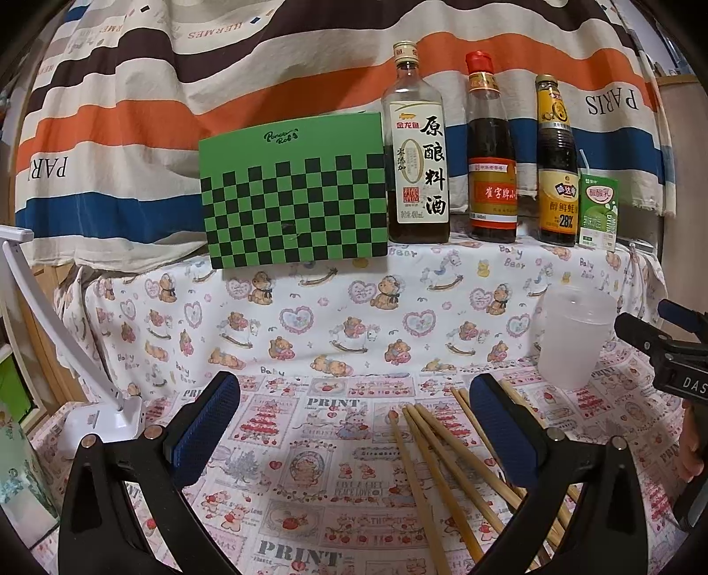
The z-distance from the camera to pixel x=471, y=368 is 302 mm.
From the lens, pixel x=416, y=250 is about 265 mm away.
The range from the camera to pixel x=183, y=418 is 70 mm.
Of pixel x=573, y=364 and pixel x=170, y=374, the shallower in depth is pixel x=573, y=364.
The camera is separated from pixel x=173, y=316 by 292 mm.
